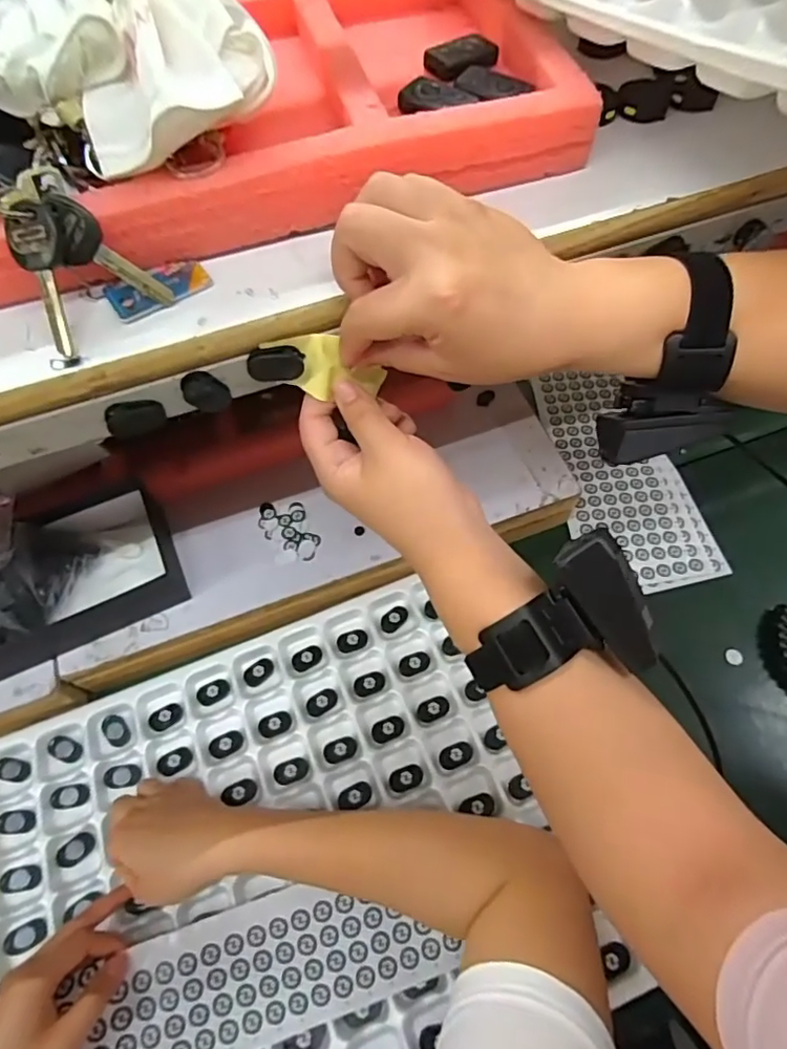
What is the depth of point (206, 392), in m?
0.31
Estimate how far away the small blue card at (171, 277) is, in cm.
30.2
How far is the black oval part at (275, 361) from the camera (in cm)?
31.1
